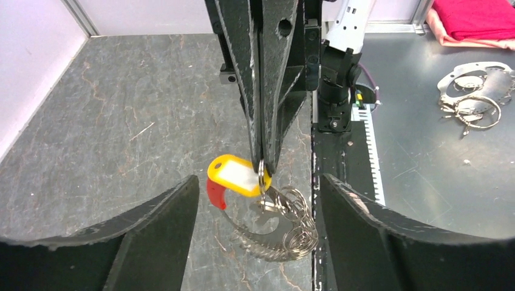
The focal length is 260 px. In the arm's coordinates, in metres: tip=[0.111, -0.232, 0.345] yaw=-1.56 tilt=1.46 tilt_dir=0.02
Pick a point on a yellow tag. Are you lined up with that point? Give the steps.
Yellow tag: at (231, 173)
Spot straight below the gripper: (259, 181)
Error right in the picture ≈ -0.018 m
Error up in the picture ≈ 0.010 m
Picture right, in the arm's axes = (cos(yaw), sin(yaw)) = (cos(-1.56), sin(-1.56)) = (0.011, -1.000)
Picture up, in the arm's axes = (-sin(yaw), cos(yaw)) = (1.000, 0.011)
Move = error right × picture right + error up × picture up = -0.018 × (0.011, -1.000) + 0.010 × (1.000, 0.011) = (0.010, 0.018) m
Target = tip + move = (0.111, -0.232) + (0.010, 0.018) = (0.121, -0.214) m
Distance to move = √(0.010² + 0.018²) = 0.021 m
Lined up (within 0.02 m)? 0.021 ≥ 0.02, so no
